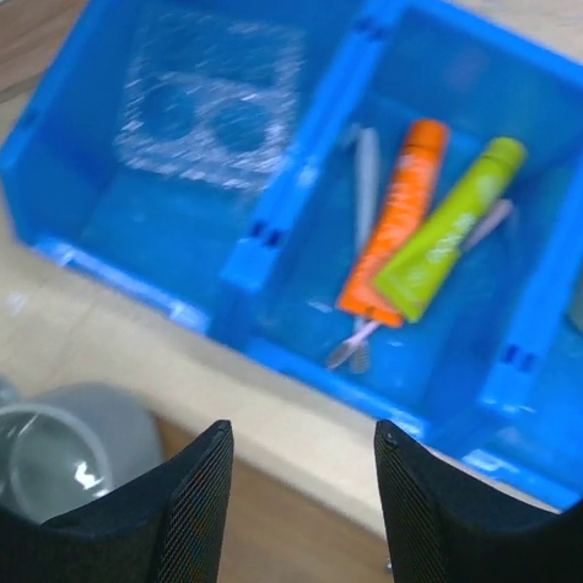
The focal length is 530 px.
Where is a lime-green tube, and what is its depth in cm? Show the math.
Location: (409, 279)
Opposite edges: (393, 304), (504, 137)
Size in the image = √((504 - 393)² + (304 - 137)²) = 201 px
Physical size ≈ 14.8 cm
Distance from the camera = focal length × physical size / size in the image = 530 × 14.8 / 201 = 39.0 cm
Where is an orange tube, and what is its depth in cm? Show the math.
Location: (416, 168)
Opposite edges: (368, 317), (433, 121)
Size in the image = √((433 - 368)² + (317 - 121)²) = 206 px
Physical size ≈ 14.8 cm
Distance from the camera = focal length × physical size / size in the image = 530 × 14.8 / 206 = 38.1 cm
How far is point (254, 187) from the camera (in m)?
0.339
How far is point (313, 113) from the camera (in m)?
0.298
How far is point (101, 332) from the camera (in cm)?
39.2
